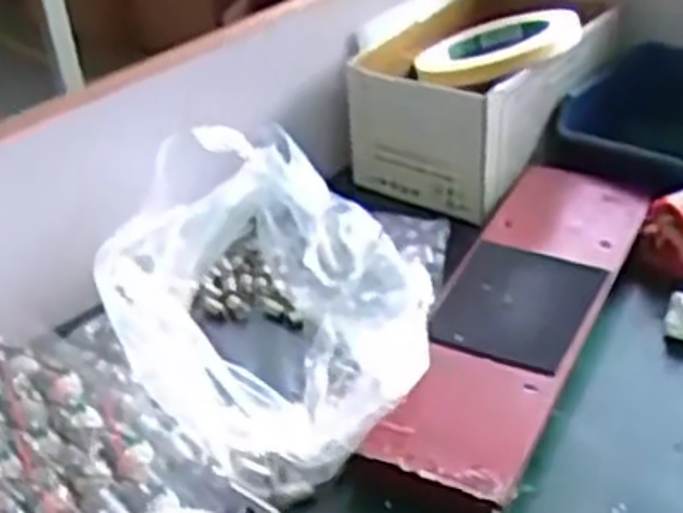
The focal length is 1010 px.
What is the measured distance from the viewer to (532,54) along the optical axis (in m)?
0.67

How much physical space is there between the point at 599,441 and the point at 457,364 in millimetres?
82

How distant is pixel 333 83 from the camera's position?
69.9 cm

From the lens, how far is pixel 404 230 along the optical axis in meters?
0.65

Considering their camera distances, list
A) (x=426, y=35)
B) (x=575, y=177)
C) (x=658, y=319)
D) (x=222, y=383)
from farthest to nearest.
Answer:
(x=426, y=35) → (x=575, y=177) → (x=658, y=319) → (x=222, y=383)

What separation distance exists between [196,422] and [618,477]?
0.21m

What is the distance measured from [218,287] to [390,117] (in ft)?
0.54

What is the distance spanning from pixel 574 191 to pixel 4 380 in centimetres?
37.6

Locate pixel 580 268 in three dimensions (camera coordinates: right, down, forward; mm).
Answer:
(140, 7, 607)

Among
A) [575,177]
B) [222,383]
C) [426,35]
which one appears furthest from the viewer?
[426,35]

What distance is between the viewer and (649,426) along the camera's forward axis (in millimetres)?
536

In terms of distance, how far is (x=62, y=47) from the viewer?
141.7cm

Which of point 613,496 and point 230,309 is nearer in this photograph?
point 613,496

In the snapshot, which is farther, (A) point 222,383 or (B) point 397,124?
(B) point 397,124

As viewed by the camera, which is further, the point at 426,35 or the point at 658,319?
the point at 426,35

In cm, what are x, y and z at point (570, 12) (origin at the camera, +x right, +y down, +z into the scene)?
(15.5, -16.6, 71.0)

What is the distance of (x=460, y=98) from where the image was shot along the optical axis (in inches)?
25.68

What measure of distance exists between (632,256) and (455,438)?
211 mm

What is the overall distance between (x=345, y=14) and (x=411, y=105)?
0.357 feet

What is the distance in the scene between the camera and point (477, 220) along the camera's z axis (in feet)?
2.29

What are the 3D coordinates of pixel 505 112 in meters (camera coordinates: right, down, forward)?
(0.103, -0.091, 0.656)

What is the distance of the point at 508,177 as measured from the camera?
69.4cm

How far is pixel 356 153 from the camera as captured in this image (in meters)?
0.72
